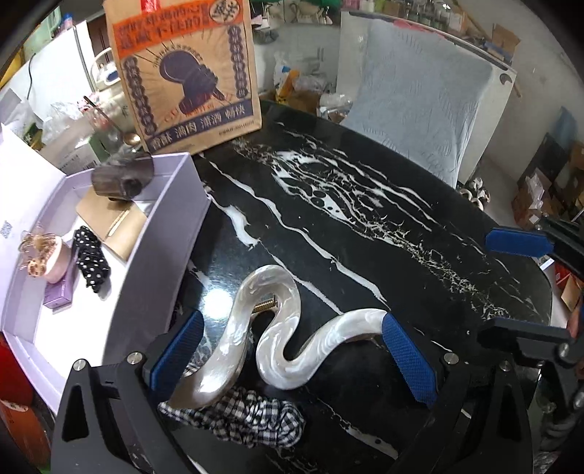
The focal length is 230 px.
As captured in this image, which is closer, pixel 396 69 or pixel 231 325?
pixel 231 325

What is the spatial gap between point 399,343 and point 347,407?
6.5 cm

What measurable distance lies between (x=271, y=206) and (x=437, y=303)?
164 millimetres

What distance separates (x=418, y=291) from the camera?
0.152 meters

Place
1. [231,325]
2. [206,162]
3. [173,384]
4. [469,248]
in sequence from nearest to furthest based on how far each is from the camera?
1. [173,384]
2. [231,325]
3. [469,248]
4. [206,162]

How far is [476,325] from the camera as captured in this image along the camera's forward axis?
13.1 cm

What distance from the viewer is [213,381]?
0.083 m

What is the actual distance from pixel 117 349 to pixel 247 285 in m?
0.087

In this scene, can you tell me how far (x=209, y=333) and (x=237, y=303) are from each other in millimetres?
55

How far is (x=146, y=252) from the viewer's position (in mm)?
118

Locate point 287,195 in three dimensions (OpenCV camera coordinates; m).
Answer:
(-0.003, -0.047, 0.204)

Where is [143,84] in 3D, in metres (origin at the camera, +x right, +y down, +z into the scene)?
(-0.149, -0.164, 0.143)

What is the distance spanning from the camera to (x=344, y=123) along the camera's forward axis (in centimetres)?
68.5

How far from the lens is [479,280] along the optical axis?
15.2 cm

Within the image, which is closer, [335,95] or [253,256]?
[253,256]

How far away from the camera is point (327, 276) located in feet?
0.528

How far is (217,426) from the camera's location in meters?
0.089

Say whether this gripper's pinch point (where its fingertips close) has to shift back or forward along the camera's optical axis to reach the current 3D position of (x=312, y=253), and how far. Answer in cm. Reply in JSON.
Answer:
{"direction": "forward", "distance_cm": 4.1}

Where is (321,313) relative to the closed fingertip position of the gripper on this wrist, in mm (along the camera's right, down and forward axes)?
(21, 10, 17)

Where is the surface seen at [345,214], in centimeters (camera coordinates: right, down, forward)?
(4.8, -2.8, 19.1)

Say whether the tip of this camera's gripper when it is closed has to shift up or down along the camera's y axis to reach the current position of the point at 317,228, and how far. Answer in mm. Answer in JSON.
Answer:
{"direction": "up", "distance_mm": 50}

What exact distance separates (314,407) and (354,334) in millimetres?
58

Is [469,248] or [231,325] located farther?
[469,248]

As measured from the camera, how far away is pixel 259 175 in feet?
0.723

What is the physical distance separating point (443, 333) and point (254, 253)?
161mm

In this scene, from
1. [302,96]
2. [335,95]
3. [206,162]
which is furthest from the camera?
[302,96]

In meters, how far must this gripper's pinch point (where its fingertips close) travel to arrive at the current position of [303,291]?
0.027
